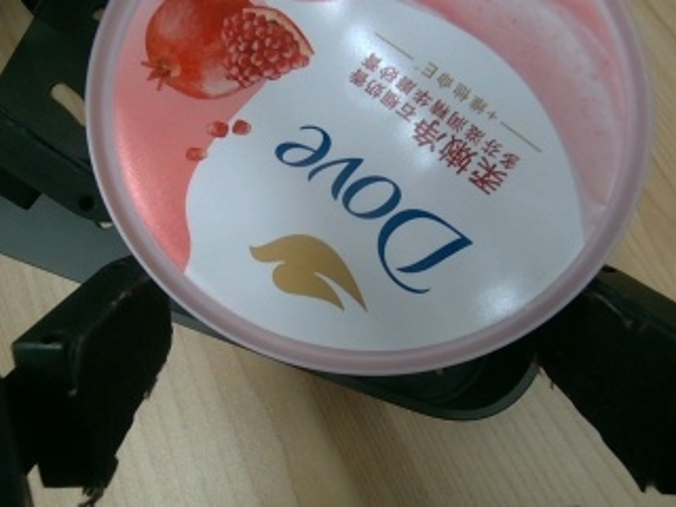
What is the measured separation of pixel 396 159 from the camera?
0.07m

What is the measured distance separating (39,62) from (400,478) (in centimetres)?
21.7

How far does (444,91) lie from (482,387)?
94 millimetres

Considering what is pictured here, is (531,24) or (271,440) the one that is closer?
(531,24)

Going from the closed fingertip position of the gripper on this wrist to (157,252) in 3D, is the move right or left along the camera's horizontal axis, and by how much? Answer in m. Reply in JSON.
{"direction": "left", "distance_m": 0.027}

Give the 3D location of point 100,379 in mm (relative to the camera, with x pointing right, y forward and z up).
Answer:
(-34, 63, -18)

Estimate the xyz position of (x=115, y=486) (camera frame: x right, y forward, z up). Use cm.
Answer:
(-7.6, 15.0, -7.9)

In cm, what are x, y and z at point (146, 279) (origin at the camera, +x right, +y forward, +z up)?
(-3.2, 7.6, -0.4)

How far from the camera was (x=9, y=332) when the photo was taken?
0.16 metres

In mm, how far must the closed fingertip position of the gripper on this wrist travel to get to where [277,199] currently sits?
50

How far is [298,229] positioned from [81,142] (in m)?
0.15

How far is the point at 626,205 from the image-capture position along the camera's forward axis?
69mm

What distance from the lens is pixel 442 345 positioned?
0.07m

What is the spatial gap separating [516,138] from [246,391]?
127mm

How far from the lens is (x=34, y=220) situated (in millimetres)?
168

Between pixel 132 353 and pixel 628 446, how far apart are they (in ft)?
0.26

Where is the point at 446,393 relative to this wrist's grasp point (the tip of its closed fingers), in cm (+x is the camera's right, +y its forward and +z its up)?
(3.0, 2.2, -3.4)

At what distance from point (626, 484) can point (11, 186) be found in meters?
0.20

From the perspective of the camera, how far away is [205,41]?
0.07 metres

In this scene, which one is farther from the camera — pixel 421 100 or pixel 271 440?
pixel 271 440

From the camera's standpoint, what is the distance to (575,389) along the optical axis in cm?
8.2

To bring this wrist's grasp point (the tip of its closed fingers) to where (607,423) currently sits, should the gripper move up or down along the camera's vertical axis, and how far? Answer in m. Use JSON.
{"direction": "down", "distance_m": 0.021}

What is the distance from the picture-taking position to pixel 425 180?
0.07m

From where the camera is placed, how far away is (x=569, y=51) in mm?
70
